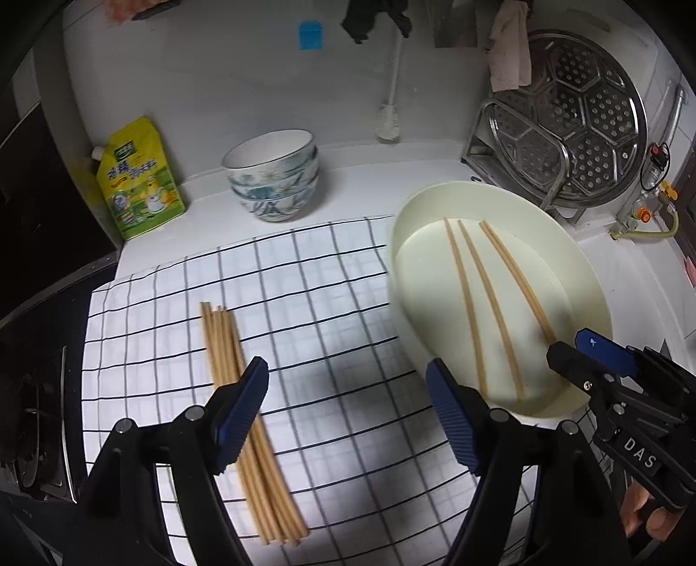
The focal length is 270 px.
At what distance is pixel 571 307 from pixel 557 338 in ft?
0.22

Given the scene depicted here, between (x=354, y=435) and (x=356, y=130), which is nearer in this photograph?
(x=354, y=435)

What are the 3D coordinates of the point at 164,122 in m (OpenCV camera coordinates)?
(-0.259, -0.240, 0.252)

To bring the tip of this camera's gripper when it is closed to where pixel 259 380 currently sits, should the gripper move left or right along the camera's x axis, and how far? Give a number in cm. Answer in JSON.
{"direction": "left", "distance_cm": 3.6}

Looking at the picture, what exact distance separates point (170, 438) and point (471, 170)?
586 mm

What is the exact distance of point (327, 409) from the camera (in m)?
0.22

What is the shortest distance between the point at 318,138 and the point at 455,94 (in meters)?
0.26

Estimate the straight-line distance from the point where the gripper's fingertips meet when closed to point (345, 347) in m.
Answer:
0.13

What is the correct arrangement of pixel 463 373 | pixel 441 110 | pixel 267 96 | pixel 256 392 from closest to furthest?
pixel 256 392
pixel 463 373
pixel 267 96
pixel 441 110

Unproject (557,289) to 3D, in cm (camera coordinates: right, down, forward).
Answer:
(28.4, -0.3, 27.8)

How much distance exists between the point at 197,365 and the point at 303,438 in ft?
0.42

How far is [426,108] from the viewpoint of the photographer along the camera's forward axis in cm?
37.0

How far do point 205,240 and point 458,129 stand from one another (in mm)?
493

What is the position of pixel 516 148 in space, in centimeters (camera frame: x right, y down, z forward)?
(29.0, -24.8, 34.2)

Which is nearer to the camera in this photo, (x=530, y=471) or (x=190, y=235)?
(x=530, y=471)

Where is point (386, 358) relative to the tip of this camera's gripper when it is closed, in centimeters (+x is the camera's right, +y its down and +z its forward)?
(3.8, 2.9, 12.1)

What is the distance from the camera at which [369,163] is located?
43.4 centimetres

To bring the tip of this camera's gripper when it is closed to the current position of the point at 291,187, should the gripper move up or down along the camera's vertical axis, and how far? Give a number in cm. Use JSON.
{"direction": "up", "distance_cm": 15.3}

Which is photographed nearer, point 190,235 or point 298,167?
point 298,167

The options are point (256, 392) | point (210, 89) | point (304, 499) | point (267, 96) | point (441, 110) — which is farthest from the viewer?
point (441, 110)

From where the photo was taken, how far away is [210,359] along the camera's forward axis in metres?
0.23

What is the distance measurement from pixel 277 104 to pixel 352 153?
155mm

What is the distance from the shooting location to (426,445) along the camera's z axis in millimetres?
206

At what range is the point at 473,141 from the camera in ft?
1.42

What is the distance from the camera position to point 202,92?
0.804 ft

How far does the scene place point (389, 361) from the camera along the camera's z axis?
0.25m

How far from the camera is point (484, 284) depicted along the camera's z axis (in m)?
0.27
